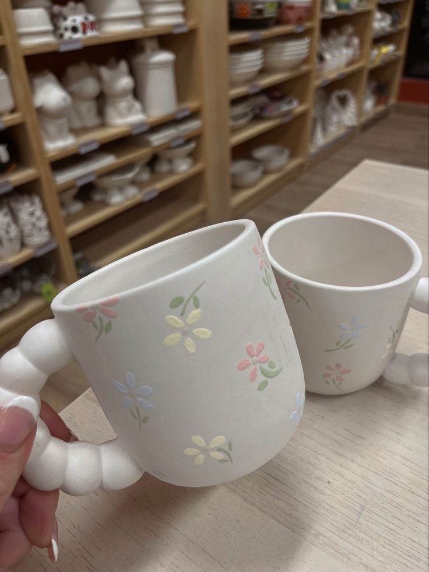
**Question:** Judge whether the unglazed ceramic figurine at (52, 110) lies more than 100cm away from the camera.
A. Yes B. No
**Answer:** A

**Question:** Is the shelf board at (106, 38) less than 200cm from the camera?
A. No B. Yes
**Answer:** B

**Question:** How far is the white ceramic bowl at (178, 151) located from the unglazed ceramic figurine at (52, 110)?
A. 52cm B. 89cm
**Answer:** A

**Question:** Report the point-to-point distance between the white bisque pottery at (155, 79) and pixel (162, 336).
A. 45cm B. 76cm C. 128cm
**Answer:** C

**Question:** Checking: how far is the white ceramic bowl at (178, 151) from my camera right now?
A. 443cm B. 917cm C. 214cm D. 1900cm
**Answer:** C

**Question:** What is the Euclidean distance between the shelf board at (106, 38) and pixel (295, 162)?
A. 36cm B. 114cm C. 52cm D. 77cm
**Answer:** B

